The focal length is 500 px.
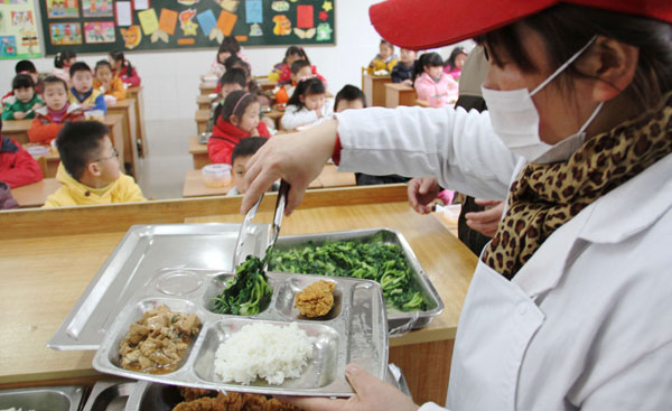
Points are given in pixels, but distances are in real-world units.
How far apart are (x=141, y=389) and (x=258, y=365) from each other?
32 centimetres

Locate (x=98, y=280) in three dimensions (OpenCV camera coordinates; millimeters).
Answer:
(-695, 219, 1450)

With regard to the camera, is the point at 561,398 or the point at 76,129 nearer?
the point at 561,398

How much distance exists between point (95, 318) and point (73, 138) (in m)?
2.03

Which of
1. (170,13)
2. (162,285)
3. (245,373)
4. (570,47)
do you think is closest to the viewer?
(570,47)

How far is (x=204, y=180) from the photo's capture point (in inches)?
148

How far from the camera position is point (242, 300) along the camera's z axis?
4.40 feet

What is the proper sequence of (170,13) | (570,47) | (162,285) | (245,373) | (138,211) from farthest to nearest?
(170,13), (138,211), (162,285), (245,373), (570,47)

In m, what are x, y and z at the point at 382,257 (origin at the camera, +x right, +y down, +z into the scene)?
(0.16, 0.18, 1.75)

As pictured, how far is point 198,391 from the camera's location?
1.27 metres

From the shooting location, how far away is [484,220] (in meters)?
1.41

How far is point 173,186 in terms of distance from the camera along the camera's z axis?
6176 millimetres

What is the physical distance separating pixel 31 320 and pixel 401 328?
1.04 metres

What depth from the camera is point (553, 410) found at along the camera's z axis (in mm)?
750

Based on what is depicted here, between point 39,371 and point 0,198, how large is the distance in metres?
2.66

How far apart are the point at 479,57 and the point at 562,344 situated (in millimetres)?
1422

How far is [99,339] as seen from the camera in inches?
47.8

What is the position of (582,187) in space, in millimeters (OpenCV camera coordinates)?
(384, -28, 772)

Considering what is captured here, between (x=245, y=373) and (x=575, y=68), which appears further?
(x=245, y=373)

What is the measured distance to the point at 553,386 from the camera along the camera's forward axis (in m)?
0.74

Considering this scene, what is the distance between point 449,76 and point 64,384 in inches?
284

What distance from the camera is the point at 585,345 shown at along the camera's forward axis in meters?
0.70

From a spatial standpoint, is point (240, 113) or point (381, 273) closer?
point (381, 273)
